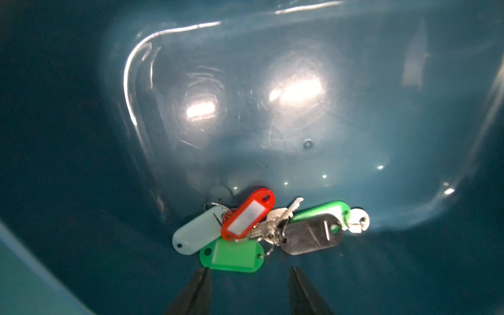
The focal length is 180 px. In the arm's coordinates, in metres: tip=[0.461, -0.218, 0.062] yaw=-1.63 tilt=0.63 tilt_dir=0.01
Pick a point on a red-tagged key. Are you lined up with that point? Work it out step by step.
Red-tagged key: at (258, 205)
Spot straight below the gripper: (252, 243)
Offset right in the image ≈ 0.004 m
Offset up in the image ≈ 0.027 m
Image right, in the arm's axes = (cos(yaw), sin(yaw)) = (cos(-1.63), sin(-1.63)) = (-0.059, -0.998)
Image up, in the arm's axes = (-sin(yaw), cos(yaw)) = (0.998, -0.059)
Move = offset right · image right + offset up · image up = 0.004 · (-0.059, -0.998) + 0.027 · (0.998, -0.059) = (0.027, -0.006) m
Target = tip + move = (0.461, -0.218) + (0.027, -0.006) = (0.488, -0.224) m
Distance to move = √(0.027² + (-0.006)²) = 0.028 m
Lined up (within 0.02 m)? 0.028 ≥ 0.02, so no
